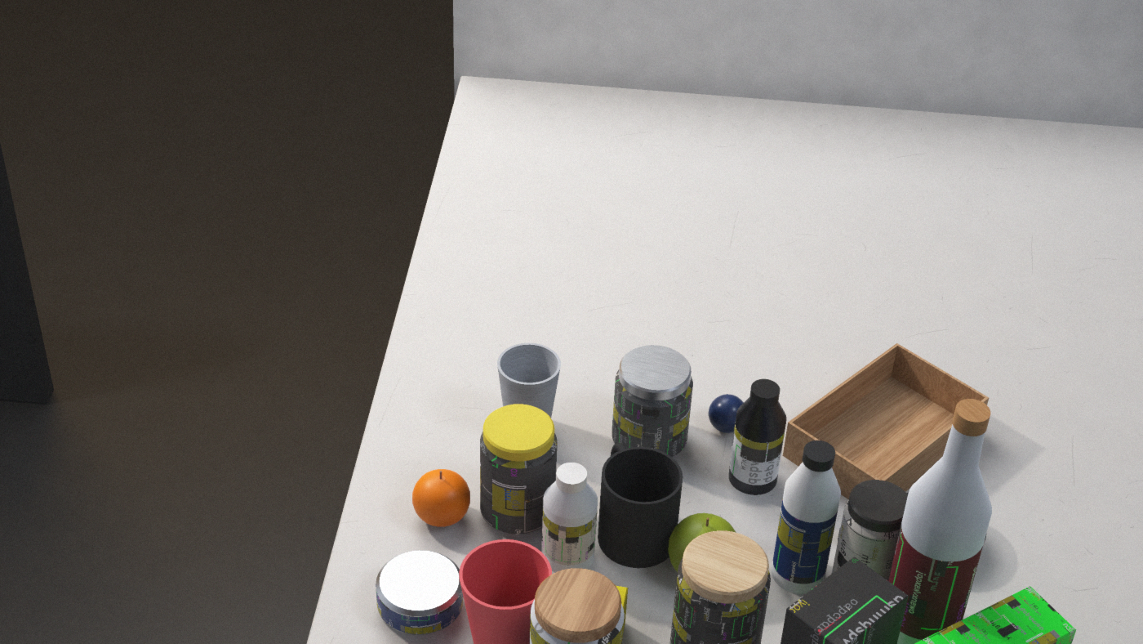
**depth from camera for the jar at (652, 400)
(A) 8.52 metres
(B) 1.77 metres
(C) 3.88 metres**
(B)

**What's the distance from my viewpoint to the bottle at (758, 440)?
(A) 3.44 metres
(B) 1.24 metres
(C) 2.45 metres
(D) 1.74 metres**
(D)

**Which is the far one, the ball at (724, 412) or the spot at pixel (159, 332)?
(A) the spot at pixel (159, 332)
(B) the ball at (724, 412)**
(A)

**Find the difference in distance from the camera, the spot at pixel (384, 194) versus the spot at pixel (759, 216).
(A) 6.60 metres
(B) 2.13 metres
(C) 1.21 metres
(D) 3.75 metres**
(C)

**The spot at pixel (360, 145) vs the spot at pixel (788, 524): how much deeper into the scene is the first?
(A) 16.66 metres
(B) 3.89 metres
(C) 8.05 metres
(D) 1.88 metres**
(D)

